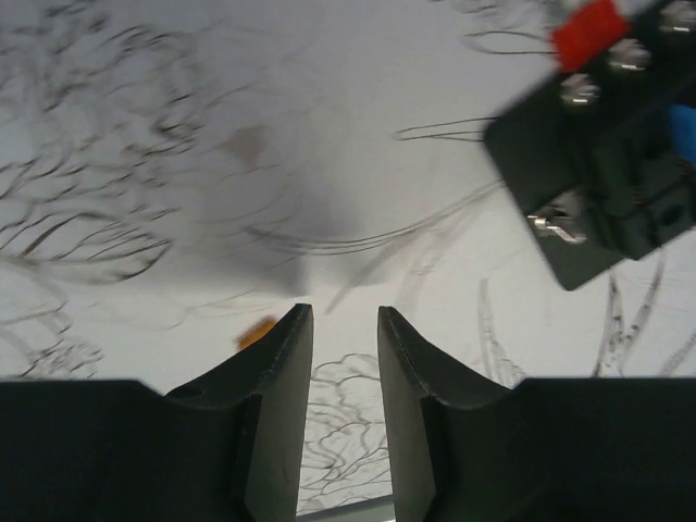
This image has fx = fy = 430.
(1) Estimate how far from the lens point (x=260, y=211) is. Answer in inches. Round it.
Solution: About 5 inches.
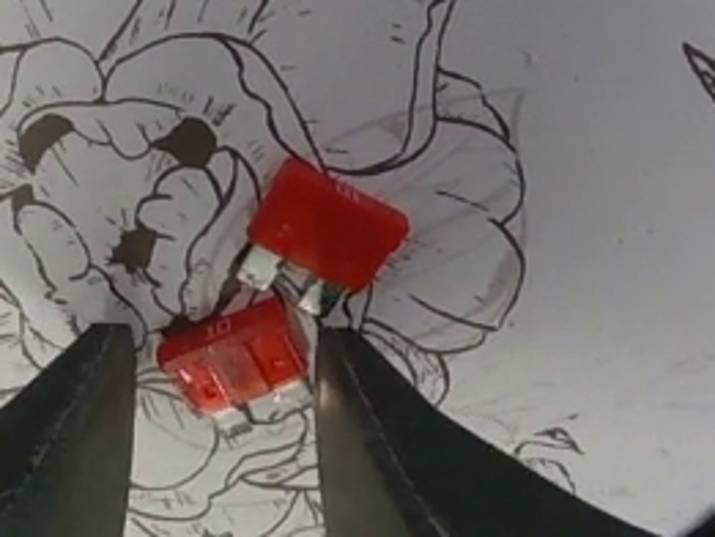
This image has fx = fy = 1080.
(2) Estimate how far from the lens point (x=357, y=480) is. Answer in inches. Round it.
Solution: About 4 inches.
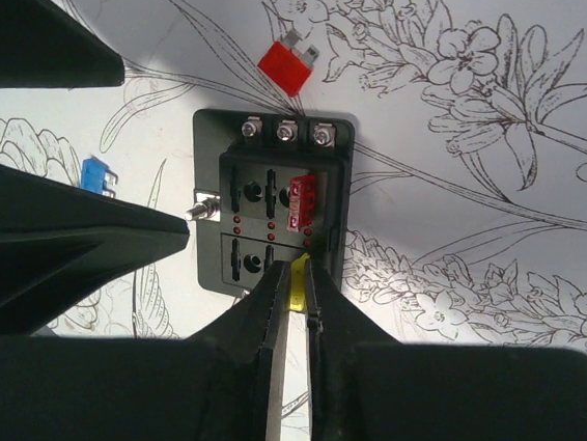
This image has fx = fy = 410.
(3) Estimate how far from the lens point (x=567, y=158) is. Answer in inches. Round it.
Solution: About 5 inches.
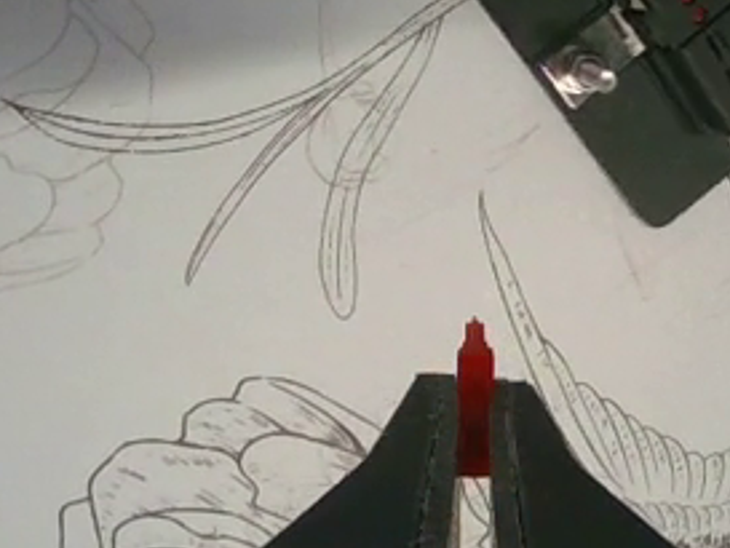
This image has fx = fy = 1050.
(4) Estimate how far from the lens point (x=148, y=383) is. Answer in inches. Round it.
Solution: About 9 inches.
